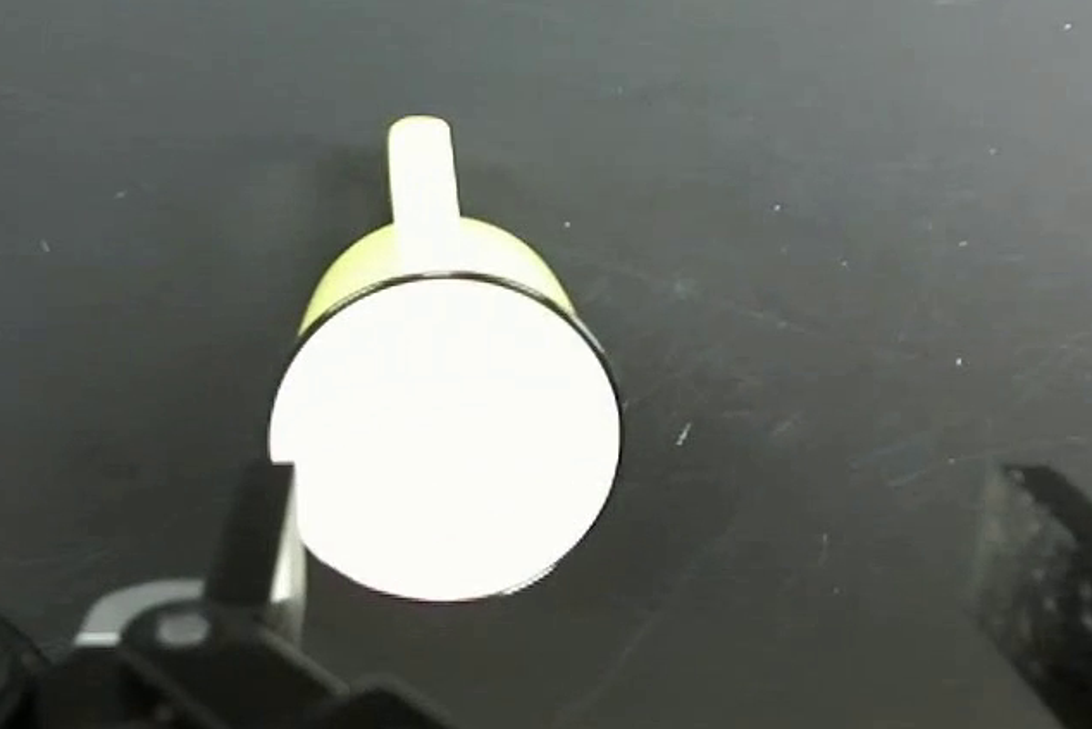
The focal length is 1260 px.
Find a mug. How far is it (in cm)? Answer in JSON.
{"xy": [446, 398], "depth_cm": 32.4}
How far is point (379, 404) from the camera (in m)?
0.324
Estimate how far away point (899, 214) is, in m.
0.396
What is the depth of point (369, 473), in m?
0.331
